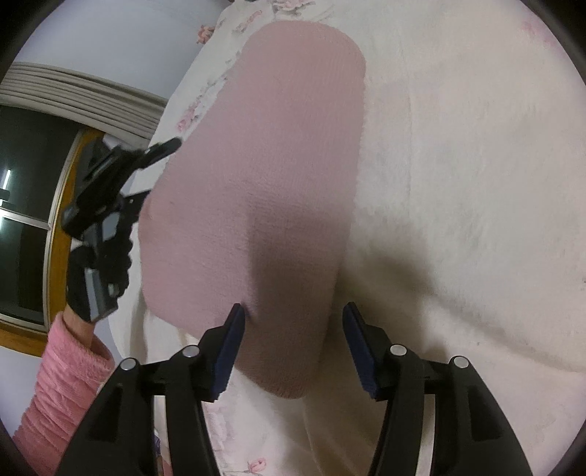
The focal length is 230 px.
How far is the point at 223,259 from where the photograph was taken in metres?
0.144

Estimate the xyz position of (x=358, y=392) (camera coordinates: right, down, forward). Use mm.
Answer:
(35, 78, 101)

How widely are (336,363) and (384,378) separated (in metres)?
0.059

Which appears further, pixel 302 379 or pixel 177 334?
pixel 177 334

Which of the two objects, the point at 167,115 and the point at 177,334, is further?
the point at 167,115

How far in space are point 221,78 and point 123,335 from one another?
70.0 centimetres

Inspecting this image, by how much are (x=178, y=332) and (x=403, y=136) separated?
286 mm

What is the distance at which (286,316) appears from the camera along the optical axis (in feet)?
0.420

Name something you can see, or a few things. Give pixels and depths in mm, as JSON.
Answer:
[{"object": "dusty-pink ribbed garment", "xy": [264, 176], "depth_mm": 140}]

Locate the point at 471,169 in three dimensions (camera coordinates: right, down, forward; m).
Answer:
(0.095, -0.042, 0.086)

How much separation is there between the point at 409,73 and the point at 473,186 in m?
0.115

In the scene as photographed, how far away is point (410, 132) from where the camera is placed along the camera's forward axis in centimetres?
11.6

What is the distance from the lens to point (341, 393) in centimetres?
10.7

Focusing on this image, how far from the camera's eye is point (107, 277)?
190 millimetres

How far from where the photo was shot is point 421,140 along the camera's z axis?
0.361 ft

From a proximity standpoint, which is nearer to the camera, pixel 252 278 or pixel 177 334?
pixel 252 278

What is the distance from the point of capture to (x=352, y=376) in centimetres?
10.7

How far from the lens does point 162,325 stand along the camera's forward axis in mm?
275
